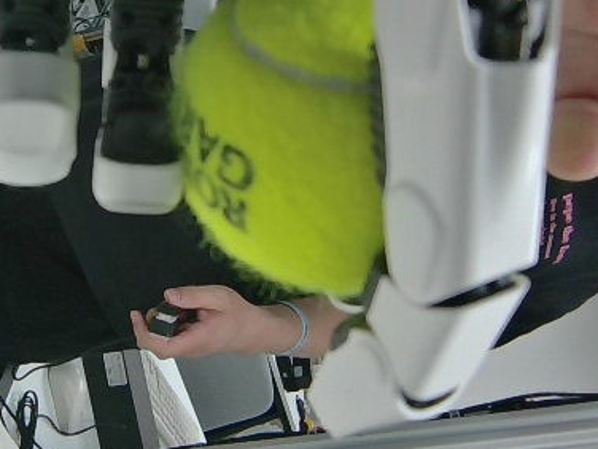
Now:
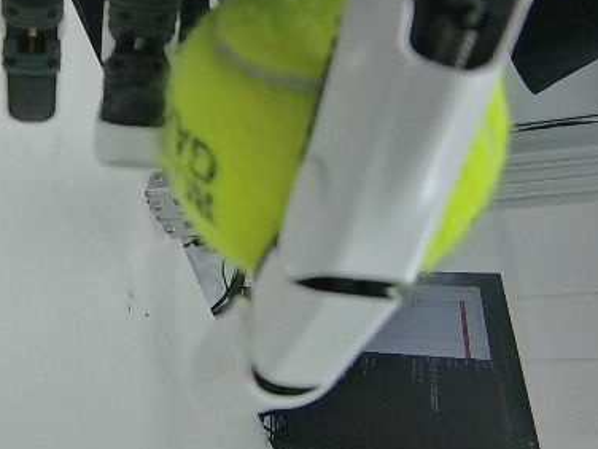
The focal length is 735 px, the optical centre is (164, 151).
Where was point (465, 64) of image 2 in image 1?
on the gripper
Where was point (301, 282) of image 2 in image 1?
on the gripper
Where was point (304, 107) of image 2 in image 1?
moved
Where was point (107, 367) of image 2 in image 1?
out of view
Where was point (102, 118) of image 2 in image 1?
moved
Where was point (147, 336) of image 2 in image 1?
out of view
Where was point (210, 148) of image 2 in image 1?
moved
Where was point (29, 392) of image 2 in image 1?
out of view
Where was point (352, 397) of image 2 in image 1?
out of view
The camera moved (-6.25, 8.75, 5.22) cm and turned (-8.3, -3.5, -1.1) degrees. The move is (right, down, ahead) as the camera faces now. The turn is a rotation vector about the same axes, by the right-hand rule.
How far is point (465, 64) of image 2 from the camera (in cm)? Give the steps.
Match in image 1: it moves with the camera, so can't triangulate
Depth: about 7.6 cm
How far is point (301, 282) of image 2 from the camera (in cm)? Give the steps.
Match in image 1: it moves with the camera, so can't triangulate
Depth: about 9.7 cm
